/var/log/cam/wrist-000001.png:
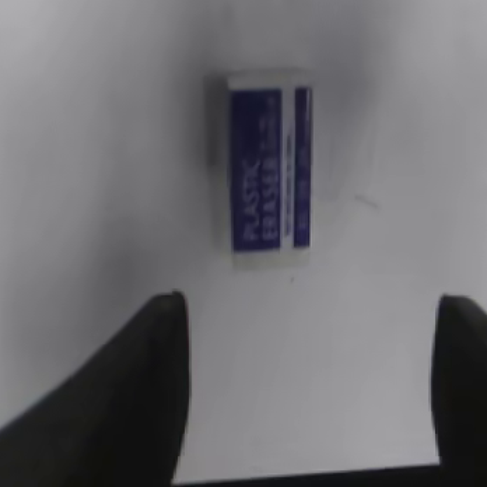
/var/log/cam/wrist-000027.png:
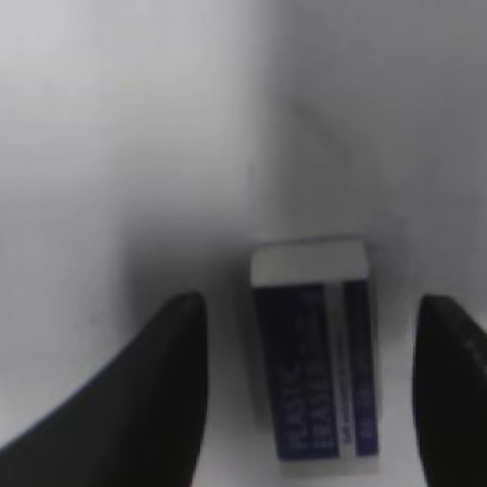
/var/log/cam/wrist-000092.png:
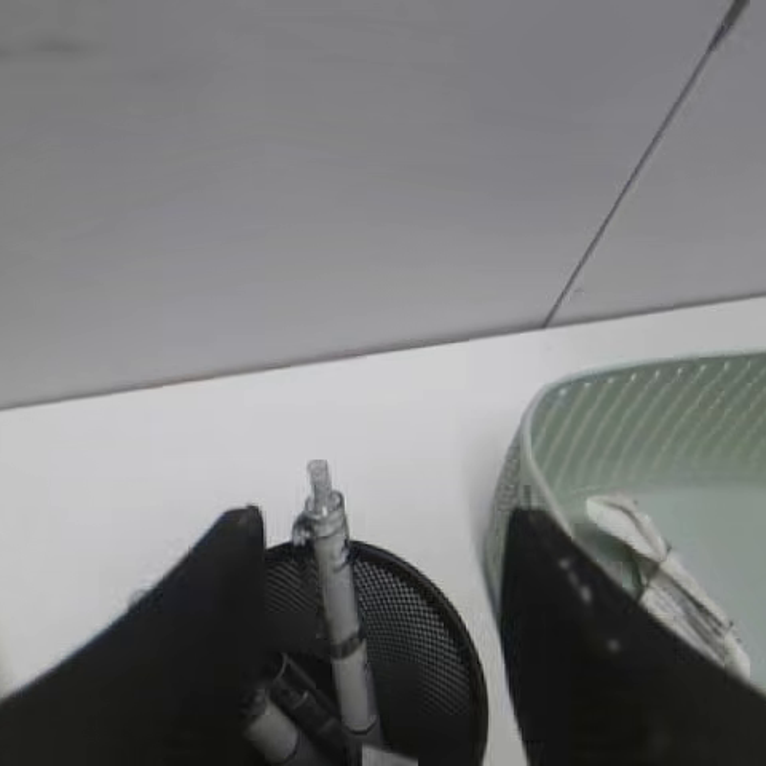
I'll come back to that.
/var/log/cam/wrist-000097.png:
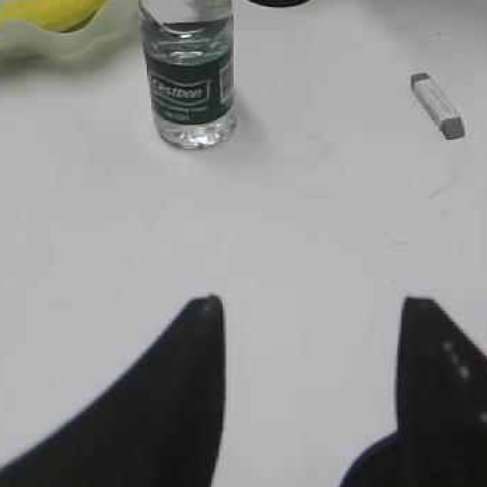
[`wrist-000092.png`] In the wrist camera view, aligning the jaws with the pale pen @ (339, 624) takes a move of 11 mm left and 76 mm down.
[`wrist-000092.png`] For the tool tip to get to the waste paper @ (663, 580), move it 118 mm right, 130 mm down and 168 mm forward.
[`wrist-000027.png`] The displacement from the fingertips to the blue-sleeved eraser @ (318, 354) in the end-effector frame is 2 mm right, 0 mm down and 3 mm back.
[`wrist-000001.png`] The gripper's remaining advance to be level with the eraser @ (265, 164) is 50 mm.
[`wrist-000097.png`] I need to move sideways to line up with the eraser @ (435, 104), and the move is 101 mm right.
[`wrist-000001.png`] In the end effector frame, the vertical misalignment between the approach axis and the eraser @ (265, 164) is 14 mm up.
